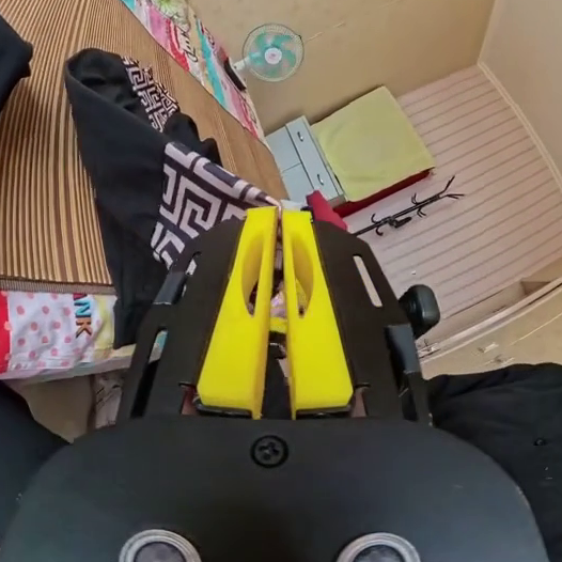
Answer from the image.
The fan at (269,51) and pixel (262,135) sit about 0.49 m from each other.
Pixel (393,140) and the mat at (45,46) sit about 2.64 m from each other.
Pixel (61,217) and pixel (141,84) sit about 0.40 m from each other.
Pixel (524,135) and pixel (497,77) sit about 0.72 m from each other.
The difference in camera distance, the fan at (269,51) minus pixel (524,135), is -0.90 m.
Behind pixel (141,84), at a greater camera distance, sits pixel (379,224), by 2.01 m.
